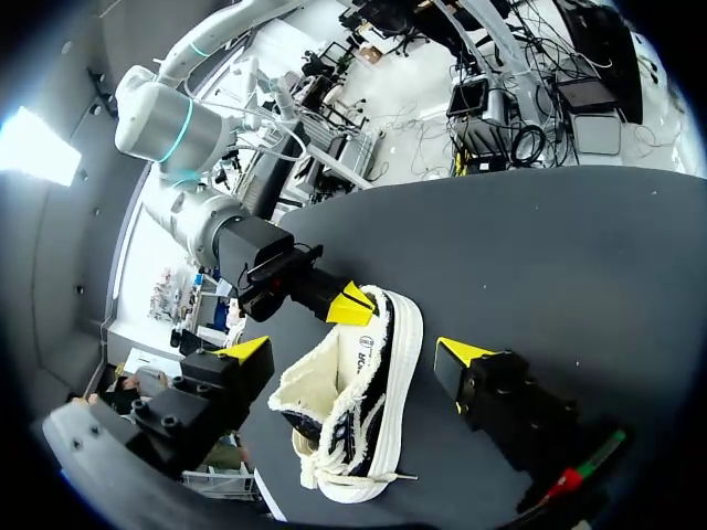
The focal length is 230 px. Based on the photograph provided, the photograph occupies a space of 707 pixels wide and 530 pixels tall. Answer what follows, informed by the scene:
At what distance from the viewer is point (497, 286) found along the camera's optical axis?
0.178m

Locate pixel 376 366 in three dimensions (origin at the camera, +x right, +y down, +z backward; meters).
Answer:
(0.016, 0.085, -0.175)

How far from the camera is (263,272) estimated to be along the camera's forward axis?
22.0 centimetres

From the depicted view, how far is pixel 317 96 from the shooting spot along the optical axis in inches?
74.77

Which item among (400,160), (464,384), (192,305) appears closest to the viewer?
(464,384)

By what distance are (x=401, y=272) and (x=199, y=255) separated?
0.250 meters

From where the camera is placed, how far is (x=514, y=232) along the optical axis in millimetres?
178

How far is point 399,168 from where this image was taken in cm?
155.7

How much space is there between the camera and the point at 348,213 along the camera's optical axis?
0.396 meters

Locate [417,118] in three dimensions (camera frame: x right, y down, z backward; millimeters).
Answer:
(498, -1159, -1607)

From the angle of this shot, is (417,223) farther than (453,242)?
Yes

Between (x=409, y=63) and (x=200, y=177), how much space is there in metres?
3.062

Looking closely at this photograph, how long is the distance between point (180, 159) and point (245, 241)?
16.3 centimetres

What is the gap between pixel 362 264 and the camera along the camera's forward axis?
1.064 feet

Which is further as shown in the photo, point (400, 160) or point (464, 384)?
point (400, 160)

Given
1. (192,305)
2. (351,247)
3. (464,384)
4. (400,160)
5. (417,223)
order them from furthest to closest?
(192,305) → (400,160) → (351,247) → (417,223) → (464,384)

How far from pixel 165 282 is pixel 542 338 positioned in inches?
187.42

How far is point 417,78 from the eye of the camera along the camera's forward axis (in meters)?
1.827

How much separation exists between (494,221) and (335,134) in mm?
1879

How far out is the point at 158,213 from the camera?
0.840ft

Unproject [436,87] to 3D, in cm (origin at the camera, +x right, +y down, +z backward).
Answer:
(71.3, -152.5, -155.1)

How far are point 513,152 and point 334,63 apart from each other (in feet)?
16.658

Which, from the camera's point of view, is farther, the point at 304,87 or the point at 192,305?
the point at 192,305
